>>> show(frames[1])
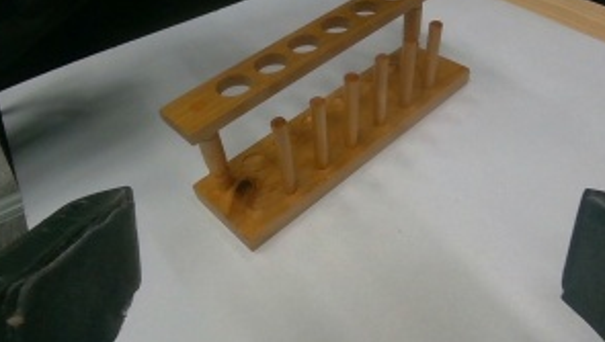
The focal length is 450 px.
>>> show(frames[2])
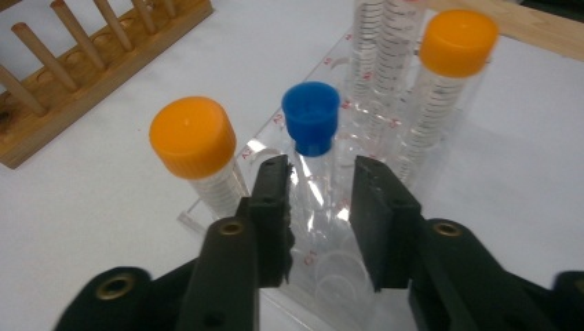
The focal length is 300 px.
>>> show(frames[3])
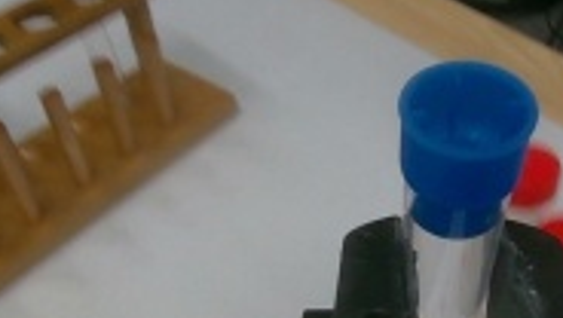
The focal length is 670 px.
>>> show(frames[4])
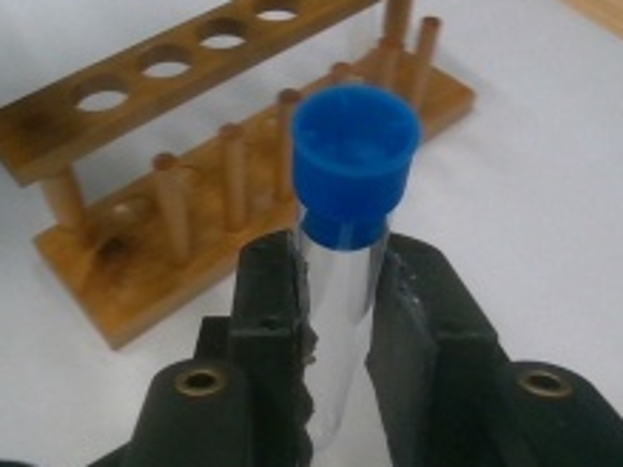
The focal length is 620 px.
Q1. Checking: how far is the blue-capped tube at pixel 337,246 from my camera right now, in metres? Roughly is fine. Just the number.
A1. 0.08

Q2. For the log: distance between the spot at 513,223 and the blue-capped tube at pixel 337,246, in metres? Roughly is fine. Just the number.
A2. 0.26

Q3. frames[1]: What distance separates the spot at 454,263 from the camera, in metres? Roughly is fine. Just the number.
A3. 0.27

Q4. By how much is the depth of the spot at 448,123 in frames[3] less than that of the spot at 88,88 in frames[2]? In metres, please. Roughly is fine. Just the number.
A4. 0.19

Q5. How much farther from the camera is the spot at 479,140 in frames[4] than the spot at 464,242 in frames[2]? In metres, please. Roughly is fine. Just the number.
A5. 0.29

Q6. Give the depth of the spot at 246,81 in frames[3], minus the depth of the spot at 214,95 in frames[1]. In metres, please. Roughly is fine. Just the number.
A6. 0.18

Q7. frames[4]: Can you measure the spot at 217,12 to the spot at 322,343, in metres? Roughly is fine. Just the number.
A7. 0.21

